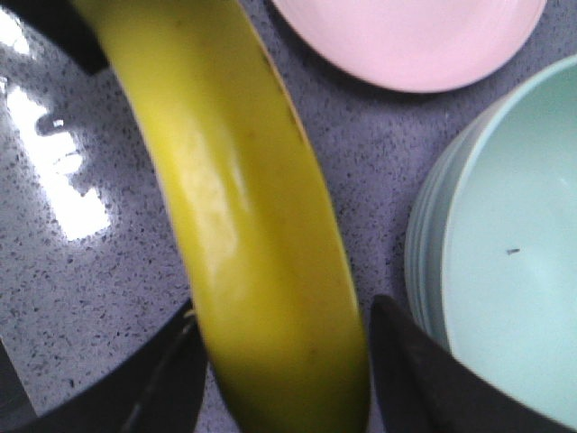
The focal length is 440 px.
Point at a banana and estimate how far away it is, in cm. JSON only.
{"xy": [243, 187], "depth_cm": 8.6}
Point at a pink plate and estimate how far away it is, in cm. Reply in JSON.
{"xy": [406, 45], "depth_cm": 27.3}
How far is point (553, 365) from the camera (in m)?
0.27
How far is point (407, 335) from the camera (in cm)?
9.2
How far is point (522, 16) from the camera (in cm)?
28.0
